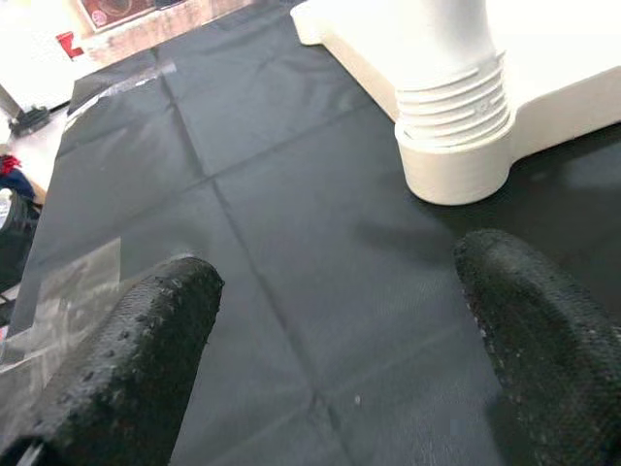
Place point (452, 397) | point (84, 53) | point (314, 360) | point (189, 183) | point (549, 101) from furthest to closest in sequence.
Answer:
point (84, 53)
point (189, 183)
point (549, 101)
point (314, 360)
point (452, 397)

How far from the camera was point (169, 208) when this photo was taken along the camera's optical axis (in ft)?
0.95

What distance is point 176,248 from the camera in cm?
25.2

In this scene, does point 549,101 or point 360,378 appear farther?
point 549,101

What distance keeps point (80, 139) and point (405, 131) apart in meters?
0.41

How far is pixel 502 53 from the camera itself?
0.558ft

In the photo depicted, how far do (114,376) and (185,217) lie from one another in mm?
223

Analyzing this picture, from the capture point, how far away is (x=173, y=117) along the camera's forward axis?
41.5 cm

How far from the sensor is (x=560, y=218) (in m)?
0.18

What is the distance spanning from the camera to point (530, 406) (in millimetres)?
73

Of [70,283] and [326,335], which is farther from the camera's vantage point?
[70,283]

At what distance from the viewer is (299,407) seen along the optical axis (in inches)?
6.09

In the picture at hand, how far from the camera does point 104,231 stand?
0.29m

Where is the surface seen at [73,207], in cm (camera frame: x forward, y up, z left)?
(33.6, 2.3, 20.9)

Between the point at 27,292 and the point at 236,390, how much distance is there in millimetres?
191

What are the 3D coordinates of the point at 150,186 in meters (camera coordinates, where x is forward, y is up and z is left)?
(0.321, 0.038, 0.135)

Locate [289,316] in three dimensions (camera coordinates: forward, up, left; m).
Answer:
(0.188, -0.039, 0.013)

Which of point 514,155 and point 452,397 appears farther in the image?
point 514,155

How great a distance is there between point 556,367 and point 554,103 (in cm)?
18.8

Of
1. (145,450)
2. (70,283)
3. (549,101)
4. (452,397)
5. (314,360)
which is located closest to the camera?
(145,450)

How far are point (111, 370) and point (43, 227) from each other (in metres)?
0.33

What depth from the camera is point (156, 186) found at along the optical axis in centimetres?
31.8

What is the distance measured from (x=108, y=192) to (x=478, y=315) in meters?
0.33
